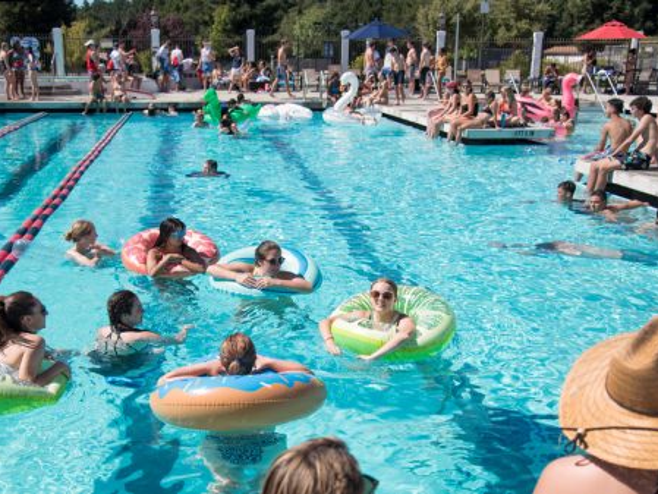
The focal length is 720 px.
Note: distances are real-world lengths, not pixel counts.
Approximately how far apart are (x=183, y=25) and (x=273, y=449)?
52.0 m

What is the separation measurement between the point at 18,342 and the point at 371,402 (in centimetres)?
206

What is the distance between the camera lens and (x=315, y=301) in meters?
6.01

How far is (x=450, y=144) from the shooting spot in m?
14.2

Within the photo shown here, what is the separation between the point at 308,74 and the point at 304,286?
20855 millimetres

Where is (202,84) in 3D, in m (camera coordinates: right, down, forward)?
(-4.26, -5.50, 24.30)

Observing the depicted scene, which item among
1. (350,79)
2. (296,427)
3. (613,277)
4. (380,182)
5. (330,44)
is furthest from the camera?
(330,44)

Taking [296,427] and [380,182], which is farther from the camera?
[380,182]

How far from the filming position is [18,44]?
62.0 feet

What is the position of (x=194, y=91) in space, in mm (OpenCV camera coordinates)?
(-4436, -5110, 23622)

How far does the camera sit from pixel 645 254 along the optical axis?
7268 mm

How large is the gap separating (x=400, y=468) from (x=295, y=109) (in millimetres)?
15339

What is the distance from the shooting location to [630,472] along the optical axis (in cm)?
177

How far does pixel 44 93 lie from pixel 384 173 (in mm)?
13918

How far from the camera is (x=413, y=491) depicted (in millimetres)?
3581

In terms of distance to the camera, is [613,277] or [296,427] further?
[613,277]

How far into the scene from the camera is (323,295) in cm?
619

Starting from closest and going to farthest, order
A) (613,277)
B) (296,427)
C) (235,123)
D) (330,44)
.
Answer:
(296,427) < (613,277) < (235,123) < (330,44)

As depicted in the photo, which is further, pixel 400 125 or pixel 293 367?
pixel 400 125

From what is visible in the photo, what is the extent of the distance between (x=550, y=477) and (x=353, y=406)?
252 cm

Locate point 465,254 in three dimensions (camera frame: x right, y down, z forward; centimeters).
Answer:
(138, 7, 734)

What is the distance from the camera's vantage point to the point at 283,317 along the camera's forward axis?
557 centimetres

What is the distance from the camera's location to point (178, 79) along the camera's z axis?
23.6m
